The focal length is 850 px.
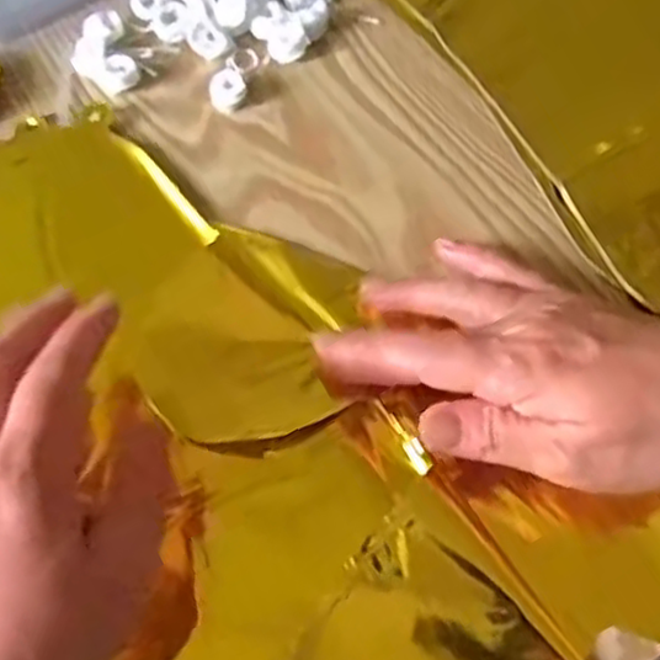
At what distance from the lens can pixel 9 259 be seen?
394mm

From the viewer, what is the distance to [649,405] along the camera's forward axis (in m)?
0.281

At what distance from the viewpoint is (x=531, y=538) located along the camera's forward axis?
1.029 ft

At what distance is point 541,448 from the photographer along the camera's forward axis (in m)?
0.293

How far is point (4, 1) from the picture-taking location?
472mm

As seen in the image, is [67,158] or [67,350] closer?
[67,350]

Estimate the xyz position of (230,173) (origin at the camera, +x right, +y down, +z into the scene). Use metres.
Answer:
(-0.048, -0.075, 0.413)

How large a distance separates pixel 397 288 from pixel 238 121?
0.444ft

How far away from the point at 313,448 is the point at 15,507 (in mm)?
122

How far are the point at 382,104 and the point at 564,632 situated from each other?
262 millimetres

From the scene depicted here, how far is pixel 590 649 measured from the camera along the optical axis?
294 mm

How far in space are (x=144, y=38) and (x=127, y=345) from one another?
181mm

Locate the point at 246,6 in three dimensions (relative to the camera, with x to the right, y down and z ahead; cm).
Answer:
(-4.3, -16.9, 45.2)

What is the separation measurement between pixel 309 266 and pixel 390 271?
36 millimetres

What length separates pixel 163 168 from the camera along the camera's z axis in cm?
41.4

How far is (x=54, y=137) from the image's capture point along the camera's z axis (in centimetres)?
42.4

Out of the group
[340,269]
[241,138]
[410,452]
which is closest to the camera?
[410,452]

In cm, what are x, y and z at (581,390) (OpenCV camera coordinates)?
(8.5, 2.0, 28.4)

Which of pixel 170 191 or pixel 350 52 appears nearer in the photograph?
pixel 170 191

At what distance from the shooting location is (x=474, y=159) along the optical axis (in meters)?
0.405

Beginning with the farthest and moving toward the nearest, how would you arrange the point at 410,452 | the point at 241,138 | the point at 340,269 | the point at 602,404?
the point at 241,138 > the point at 340,269 > the point at 410,452 > the point at 602,404

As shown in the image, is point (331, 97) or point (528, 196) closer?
point (528, 196)

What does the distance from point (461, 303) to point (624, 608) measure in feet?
0.423
